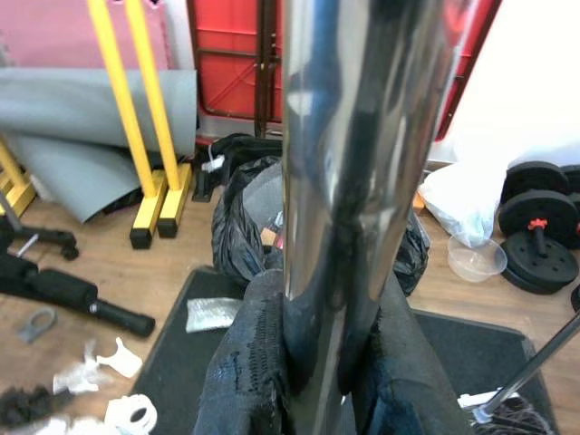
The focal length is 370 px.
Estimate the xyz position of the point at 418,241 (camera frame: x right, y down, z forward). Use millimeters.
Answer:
(275, 56, 807)

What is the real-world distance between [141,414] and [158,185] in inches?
25.58

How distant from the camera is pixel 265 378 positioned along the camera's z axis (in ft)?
0.196

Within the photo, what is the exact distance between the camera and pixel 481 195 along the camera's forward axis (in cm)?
106.6

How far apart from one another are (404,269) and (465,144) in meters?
0.595

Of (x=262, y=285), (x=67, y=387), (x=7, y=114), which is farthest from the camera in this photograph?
(x=7, y=114)

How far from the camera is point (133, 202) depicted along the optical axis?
1162 millimetres

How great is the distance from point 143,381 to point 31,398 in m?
0.208

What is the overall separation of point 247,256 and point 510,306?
72.9 cm

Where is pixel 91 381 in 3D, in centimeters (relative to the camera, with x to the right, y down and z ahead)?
(-43.6, 35.7, 77.9)

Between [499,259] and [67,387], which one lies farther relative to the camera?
[499,259]

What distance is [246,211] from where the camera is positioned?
2.680 ft

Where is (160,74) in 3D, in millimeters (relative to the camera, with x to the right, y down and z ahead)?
(-379, -403, 1029)

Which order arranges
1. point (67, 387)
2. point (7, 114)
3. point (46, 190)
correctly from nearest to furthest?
point (67, 387)
point (7, 114)
point (46, 190)

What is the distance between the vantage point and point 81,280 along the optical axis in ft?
2.351

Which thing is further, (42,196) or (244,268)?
(42,196)

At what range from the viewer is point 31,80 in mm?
946

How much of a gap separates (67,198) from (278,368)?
3.762 feet

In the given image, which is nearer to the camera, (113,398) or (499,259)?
(113,398)

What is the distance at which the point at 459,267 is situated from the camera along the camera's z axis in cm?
103.6

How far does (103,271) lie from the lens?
98.8 centimetres

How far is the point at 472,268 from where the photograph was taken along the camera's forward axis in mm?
1046

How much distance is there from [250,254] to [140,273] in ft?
1.343
